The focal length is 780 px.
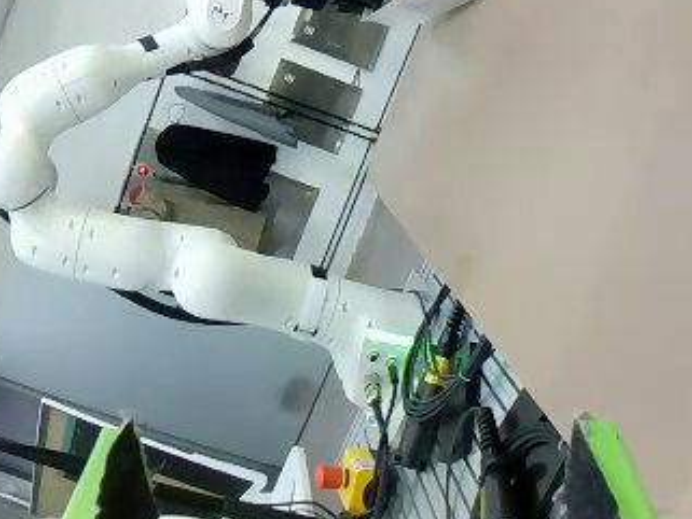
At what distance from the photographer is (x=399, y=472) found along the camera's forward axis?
107.6 cm

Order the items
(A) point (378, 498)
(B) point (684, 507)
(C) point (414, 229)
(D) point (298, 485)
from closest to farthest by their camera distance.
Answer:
(B) point (684, 507)
(C) point (414, 229)
(A) point (378, 498)
(D) point (298, 485)

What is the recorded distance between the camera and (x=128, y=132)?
3.997 m

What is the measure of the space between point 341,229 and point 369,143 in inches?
19.94

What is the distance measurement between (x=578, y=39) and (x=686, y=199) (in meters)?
0.264

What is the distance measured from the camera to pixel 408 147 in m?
1.079

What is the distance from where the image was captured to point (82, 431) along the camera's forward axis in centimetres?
112.3

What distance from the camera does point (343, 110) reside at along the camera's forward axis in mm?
4115

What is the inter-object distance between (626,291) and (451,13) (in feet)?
2.354

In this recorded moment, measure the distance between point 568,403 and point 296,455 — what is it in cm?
101.6

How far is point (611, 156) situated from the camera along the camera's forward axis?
0.534m

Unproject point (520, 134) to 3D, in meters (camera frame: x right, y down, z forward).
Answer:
(0.162, -0.115, 0.707)

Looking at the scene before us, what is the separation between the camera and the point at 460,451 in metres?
0.918

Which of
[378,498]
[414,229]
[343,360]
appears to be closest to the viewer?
[414,229]

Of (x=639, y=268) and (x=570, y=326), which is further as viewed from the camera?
(x=570, y=326)

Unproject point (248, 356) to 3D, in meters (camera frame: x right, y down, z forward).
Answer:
(-0.525, 0.530, 4.213)

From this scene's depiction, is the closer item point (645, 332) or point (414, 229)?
point (645, 332)

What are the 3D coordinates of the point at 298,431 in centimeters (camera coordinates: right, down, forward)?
(-27.0, 98.5, 439.3)

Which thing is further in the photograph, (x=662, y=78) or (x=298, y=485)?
(x=298, y=485)

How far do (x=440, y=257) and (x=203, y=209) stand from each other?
11.380 ft

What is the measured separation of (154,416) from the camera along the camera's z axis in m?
4.304

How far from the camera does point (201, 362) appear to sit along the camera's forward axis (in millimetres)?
4206
